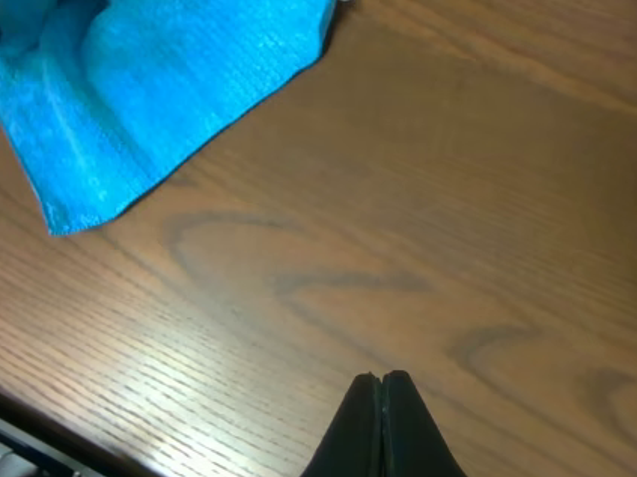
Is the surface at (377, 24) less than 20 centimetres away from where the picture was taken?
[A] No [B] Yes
A
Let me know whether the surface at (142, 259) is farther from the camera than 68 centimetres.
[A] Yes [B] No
B
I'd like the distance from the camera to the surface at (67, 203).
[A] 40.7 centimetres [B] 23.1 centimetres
A
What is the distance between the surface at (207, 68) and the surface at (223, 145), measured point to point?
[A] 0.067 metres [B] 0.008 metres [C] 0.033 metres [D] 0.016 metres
A
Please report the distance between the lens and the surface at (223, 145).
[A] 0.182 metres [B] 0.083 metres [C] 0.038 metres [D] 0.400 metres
D
